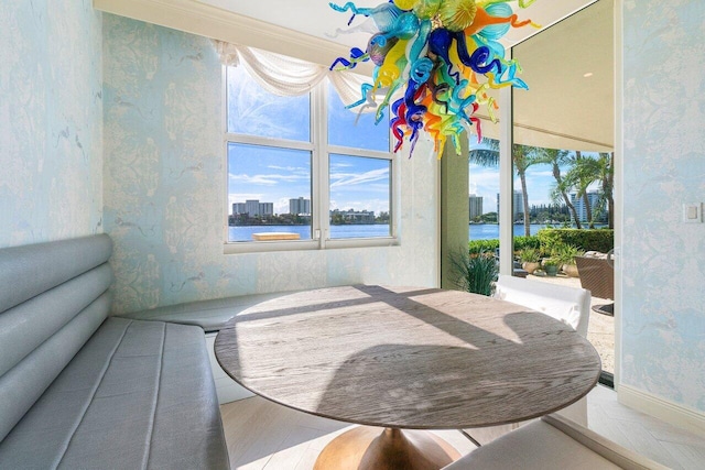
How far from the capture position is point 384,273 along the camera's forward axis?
338cm

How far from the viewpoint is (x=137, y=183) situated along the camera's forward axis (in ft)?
7.54

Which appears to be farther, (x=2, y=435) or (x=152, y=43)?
(x=152, y=43)

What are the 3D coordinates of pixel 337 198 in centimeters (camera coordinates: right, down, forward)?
(-14, -35, 323)

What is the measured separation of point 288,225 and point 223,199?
0.61 meters

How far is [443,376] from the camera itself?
813 millimetres

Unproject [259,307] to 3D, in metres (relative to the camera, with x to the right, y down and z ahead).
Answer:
(-0.40, 0.31, 1.43)

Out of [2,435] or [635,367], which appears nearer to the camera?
[2,435]

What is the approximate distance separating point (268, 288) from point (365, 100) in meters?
1.83

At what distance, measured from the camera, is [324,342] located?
3.41 feet

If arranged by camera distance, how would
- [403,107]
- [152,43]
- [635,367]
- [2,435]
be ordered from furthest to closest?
[152,43], [635,367], [403,107], [2,435]

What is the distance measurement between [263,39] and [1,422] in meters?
2.48

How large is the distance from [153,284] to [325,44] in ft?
7.33

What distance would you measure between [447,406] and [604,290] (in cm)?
214

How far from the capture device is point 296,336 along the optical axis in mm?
1093

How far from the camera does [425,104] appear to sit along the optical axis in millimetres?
1387

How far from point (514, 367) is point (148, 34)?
2919mm

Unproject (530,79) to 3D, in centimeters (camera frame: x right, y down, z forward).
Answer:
(144, -125, 268)

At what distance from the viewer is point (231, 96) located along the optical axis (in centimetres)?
273

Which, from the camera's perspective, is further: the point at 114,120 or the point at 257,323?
the point at 114,120

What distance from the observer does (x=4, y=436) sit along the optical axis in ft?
2.97

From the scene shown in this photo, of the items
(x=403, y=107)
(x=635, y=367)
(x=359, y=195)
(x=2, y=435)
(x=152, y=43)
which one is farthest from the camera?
(x=359, y=195)

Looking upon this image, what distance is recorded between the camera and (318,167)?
121 inches
